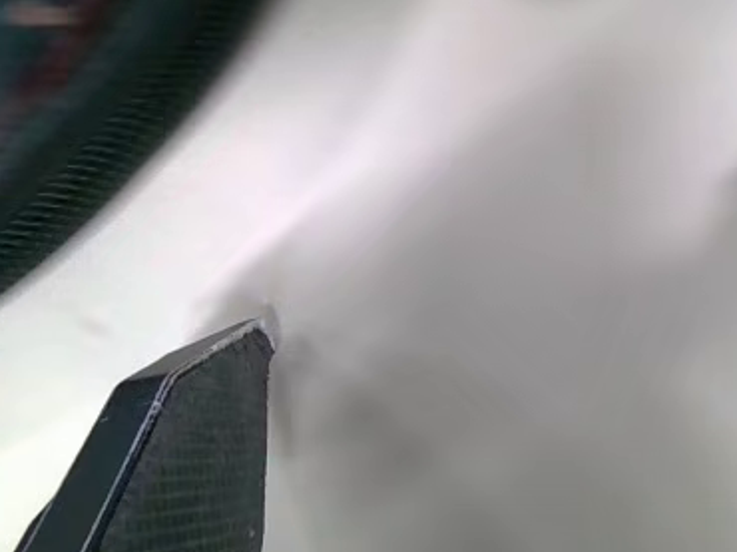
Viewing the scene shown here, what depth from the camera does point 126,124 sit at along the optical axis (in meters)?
0.118

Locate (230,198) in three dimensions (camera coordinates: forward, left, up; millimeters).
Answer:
(119, 20, 12)

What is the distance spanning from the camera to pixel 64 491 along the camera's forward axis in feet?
0.232

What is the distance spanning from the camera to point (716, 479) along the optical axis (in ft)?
0.355

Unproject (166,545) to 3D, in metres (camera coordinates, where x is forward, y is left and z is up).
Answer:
(0.071, 0.018, -0.024)

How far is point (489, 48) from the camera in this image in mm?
122

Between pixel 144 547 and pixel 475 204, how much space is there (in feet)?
0.230

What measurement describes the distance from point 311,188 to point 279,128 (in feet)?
0.034

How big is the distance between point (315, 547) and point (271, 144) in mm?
58

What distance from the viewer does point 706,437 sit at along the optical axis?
110 millimetres

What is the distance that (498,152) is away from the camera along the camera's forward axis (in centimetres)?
12.0

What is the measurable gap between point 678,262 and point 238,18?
0.077 m

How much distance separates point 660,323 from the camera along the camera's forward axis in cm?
11.4

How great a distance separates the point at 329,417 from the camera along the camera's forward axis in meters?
0.113

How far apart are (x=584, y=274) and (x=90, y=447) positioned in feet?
0.240

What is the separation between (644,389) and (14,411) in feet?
0.292

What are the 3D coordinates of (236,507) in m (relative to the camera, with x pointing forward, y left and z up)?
(0.086, 0.014, -0.025)

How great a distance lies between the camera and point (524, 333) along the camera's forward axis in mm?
115
